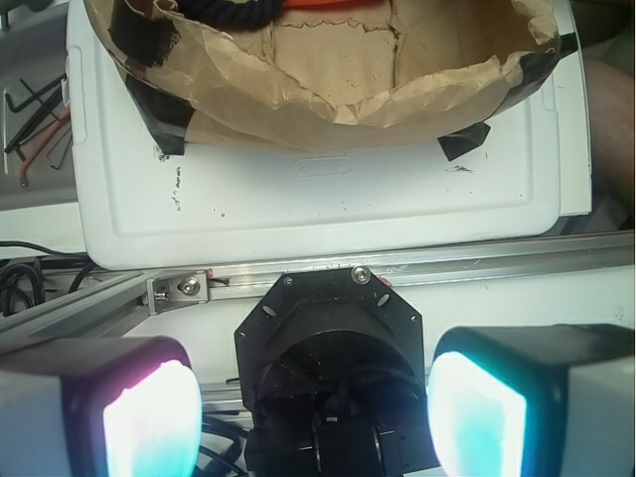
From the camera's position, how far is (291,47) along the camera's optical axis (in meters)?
0.271

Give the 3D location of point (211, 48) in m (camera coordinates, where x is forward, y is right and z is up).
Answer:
(0.151, -0.043, 0.093)

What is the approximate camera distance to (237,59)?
15.1 cm

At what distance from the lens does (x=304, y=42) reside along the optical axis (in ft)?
0.887

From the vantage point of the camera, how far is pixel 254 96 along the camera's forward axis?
0.155 metres

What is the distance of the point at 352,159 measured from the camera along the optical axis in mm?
300

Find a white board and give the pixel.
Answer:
(299, 199)

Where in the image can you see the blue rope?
(230, 9)

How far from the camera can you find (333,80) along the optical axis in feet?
0.895

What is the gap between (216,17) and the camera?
262 mm

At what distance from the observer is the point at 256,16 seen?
10.42 inches

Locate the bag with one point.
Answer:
(349,94)
